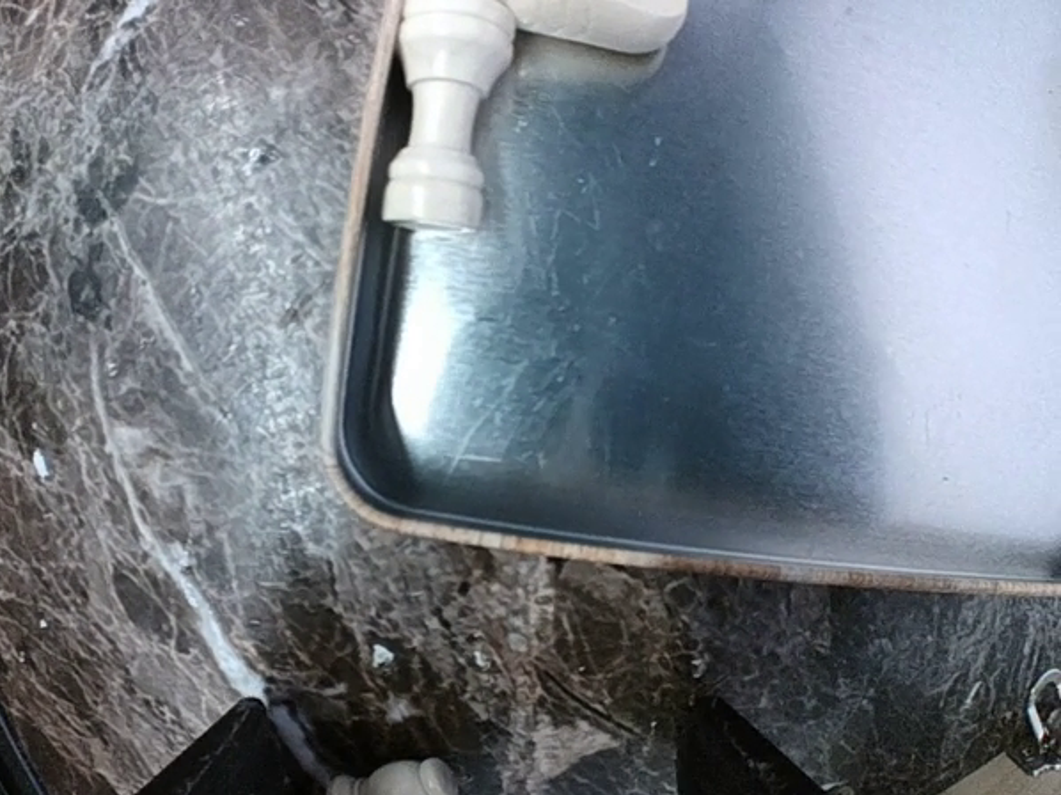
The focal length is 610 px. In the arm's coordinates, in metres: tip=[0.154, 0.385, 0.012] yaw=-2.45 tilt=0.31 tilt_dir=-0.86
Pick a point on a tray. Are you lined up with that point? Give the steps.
Tray: at (738, 332)
Going straight down, the gripper lands at: (479, 728)
Offset right in the picture ≈ 0.038 m
Offset up in the picture ≈ 0.067 m
Picture right, in the arm's axes = (cos(yaw), sin(yaw)) = (cos(-2.45), sin(-2.45)) = (-0.770, -0.638)
Picture up, in the arm's axes = (-sin(yaw), cos(yaw)) = (0.638, -0.770)
Move = offset right × picture right + offset up × picture up = 0.038 × (-0.770, -0.638) + 0.067 × (0.638, -0.770) = (0.013, -0.076) m
Target = tip + move = (0.154, 0.385) + (0.013, -0.076) = (0.167, 0.309) m
Length of the move = √(0.013² + (-0.076)²) = 0.077 m
Lined up (within 0.02 m)? 0.077 ≥ 0.02, so no
